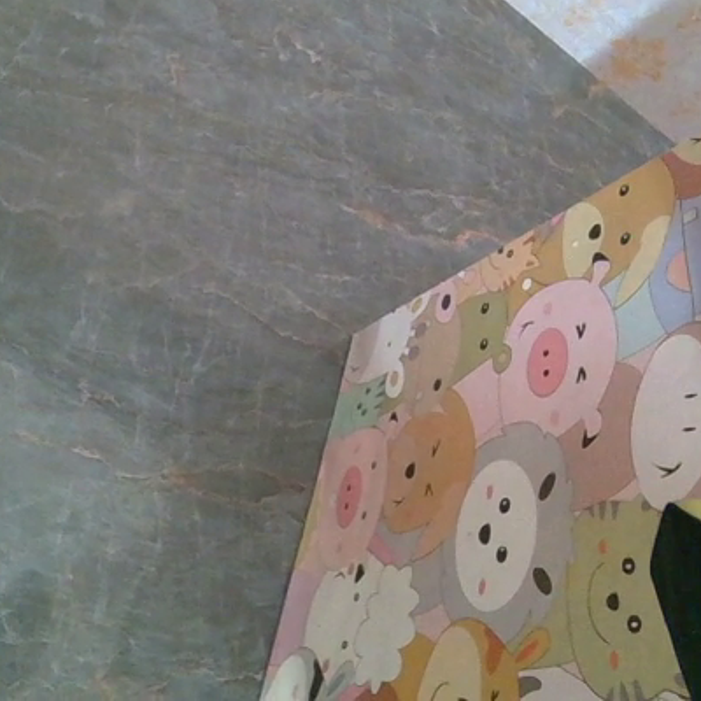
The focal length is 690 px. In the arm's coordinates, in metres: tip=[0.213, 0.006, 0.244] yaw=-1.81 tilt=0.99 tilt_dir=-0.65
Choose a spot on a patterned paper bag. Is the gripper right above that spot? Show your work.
Patterned paper bag: at (661, 349)
Spot straight below the gripper: (24, 572)
Gap right in the picture ≈ 0.137 m
Gap up in the picture ≈ 0.057 m
Picture right, in the arm's axes = (cos(yaw), sin(yaw)) = (cos(-1.81), sin(-1.81)) = (-0.237, -0.972)
Picture up, in the arm's axes = (-sin(yaw), cos(yaw)) = (0.972, -0.237)
Move = gap right × picture right + gap up × picture up = 0.137 × (-0.237, -0.972) + 0.057 × (0.972, -0.237) = (0.023, -0.147) m
New position = tip + move = (0.213, 0.006) + (0.023, -0.147) = (0.236, -0.141) m
Length of the move = √(0.023² + (-0.147)²) = 0.149 m
Lined up (within 0.02 m)? 0.149 ≥ 0.02, so no
